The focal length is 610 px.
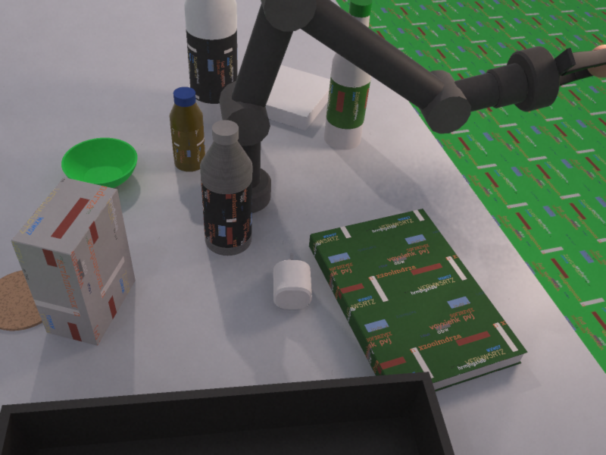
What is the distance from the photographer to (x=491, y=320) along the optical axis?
2.370 ft

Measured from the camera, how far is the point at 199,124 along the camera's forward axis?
86.5cm

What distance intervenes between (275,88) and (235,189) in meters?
0.37

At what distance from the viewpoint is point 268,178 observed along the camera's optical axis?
33.80 inches

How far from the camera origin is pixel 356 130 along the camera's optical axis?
0.95 m

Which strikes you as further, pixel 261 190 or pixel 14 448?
pixel 261 190

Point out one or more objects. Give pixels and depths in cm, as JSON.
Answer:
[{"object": "box", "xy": [76, 259], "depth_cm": 59.7}, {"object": "book", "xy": [413, 300], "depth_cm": 73.6}, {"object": "bottle", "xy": [187, 130], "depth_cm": 85.9}]

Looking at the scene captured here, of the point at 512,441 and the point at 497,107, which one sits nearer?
the point at 512,441

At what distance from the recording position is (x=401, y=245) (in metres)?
0.80

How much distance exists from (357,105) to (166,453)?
0.56 meters

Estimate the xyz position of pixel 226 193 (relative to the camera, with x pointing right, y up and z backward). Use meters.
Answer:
(-0.090, 0.040, -0.722)

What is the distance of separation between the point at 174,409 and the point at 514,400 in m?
0.37

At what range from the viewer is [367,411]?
630mm

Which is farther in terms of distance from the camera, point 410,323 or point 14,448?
point 410,323

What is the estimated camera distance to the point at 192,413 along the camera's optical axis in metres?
0.59

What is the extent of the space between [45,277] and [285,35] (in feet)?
1.20

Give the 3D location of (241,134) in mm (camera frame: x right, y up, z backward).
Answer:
(-77, 115, -761)

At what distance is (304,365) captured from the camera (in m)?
0.69
